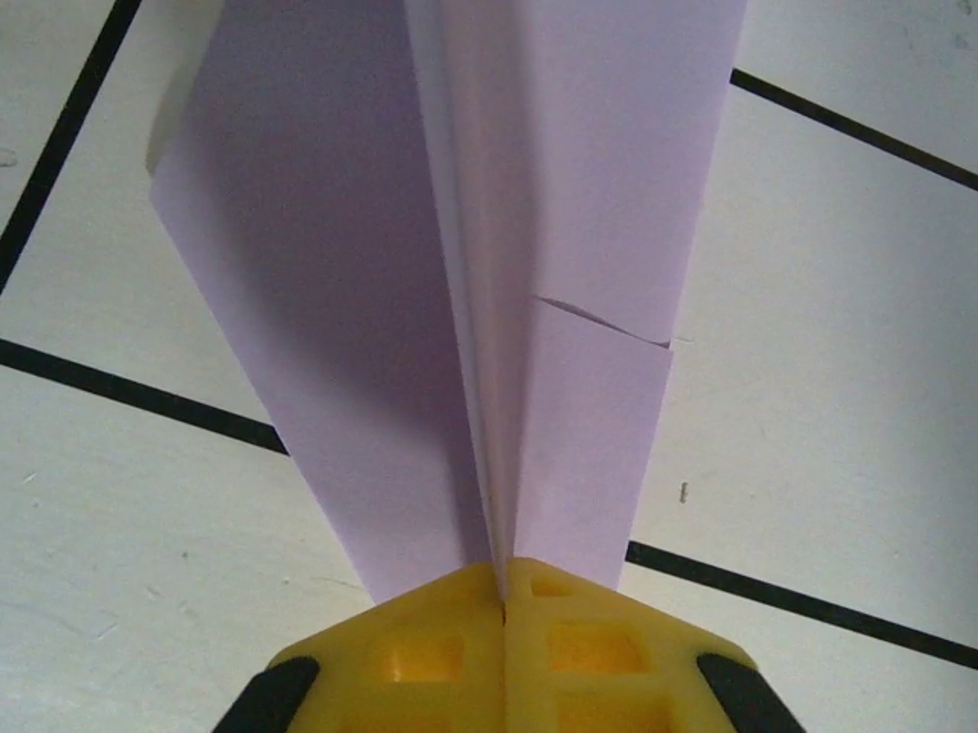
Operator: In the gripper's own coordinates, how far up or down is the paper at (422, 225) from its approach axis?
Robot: 4.7 centimetres up
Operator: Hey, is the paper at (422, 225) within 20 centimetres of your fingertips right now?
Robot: Yes
